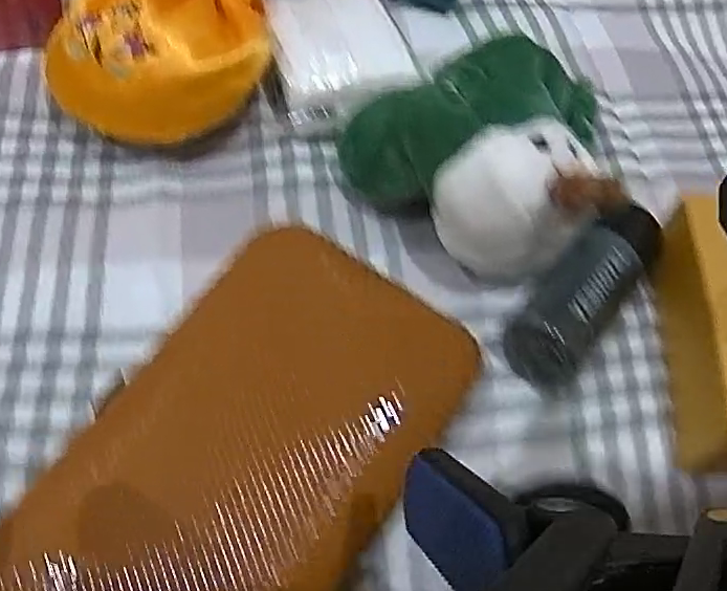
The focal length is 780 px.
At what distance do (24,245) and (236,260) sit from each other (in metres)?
0.074

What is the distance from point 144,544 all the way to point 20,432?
0.173 feet

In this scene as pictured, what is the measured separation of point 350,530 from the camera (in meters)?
0.192

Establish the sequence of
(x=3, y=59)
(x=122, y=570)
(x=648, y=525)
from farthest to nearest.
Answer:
(x=3, y=59), (x=648, y=525), (x=122, y=570)

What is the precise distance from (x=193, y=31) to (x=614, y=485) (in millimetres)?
196

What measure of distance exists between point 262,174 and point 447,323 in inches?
3.41

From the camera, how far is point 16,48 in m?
0.281

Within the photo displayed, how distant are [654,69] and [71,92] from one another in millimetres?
246

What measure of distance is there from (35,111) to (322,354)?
0.488ft

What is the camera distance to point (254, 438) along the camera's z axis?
198 mm

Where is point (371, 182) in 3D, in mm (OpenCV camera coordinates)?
(3, -36, 252)

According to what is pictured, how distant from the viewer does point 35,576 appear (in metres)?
0.168

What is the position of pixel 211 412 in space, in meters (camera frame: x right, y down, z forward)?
(-0.039, 0.030, 0.199)

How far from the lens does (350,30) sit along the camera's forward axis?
27.5cm

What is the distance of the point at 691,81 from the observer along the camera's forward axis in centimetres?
32.4

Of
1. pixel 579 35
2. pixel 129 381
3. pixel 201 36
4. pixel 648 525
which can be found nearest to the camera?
pixel 129 381

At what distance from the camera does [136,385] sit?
19.9 centimetres

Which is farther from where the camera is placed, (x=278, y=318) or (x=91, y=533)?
(x=278, y=318)

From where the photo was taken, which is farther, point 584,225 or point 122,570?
point 584,225

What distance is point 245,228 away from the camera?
253mm

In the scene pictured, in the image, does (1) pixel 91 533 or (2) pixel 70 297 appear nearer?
(1) pixel 91 533

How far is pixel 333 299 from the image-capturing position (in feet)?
0.731

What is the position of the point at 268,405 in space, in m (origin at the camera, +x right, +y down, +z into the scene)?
(-0.024, 0.029, 0.203)
